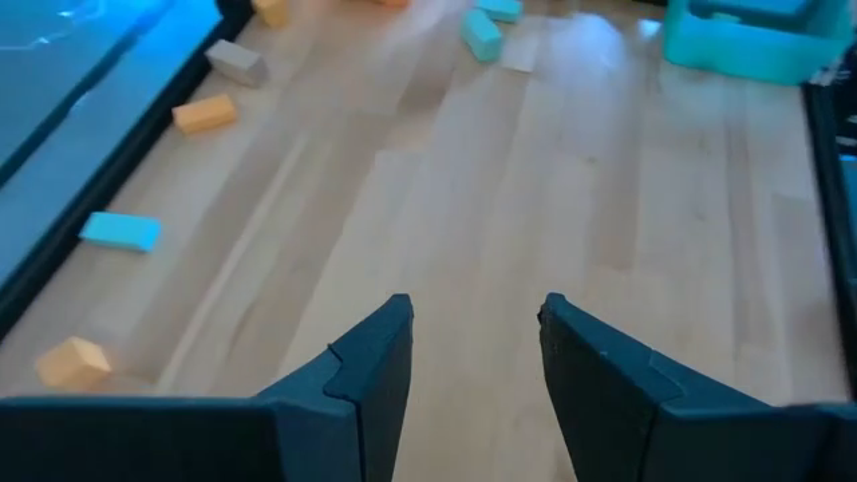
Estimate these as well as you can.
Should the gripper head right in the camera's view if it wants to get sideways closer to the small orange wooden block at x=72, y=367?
no
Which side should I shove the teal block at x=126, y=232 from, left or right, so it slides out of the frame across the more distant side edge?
left
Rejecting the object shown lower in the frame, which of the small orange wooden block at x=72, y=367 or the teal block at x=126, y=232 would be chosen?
the teal block
